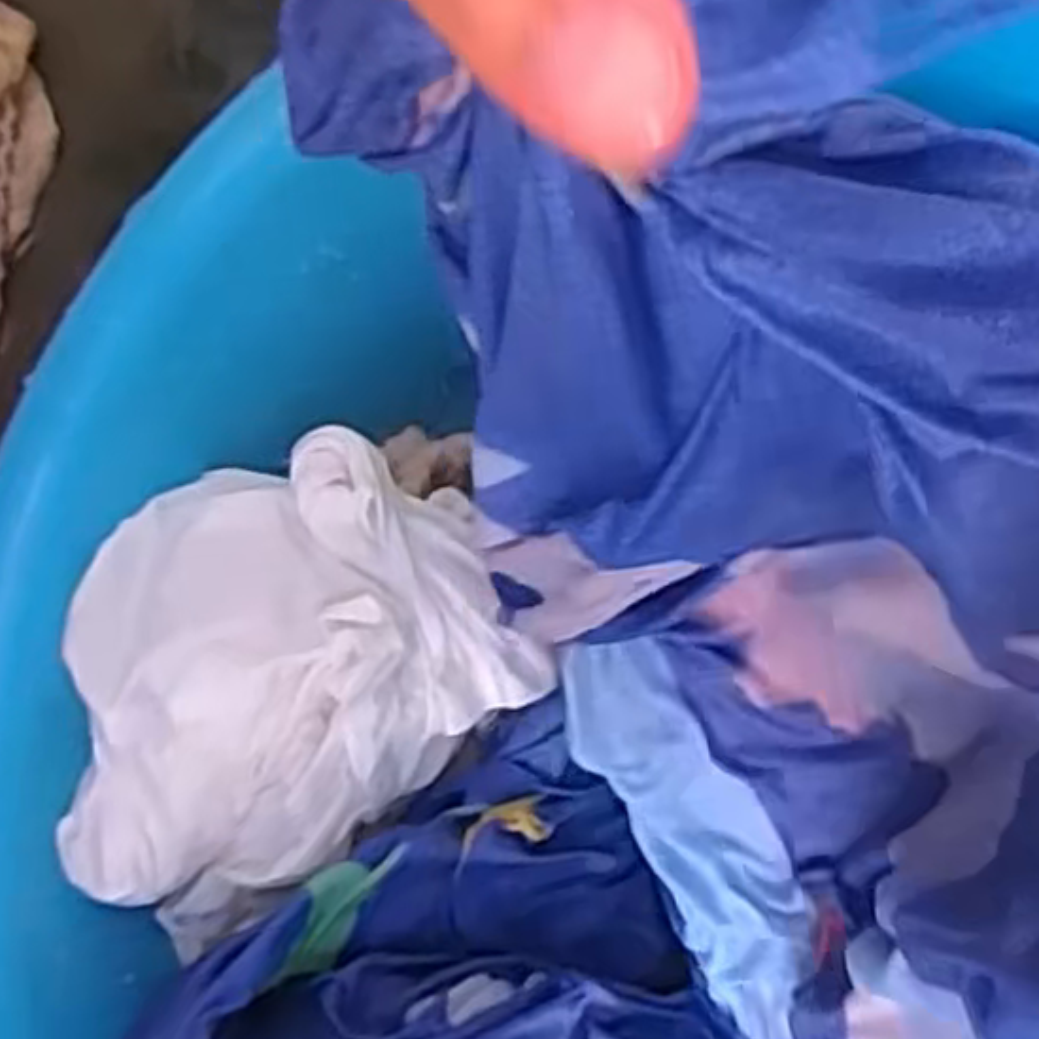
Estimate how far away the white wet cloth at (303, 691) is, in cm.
37.0
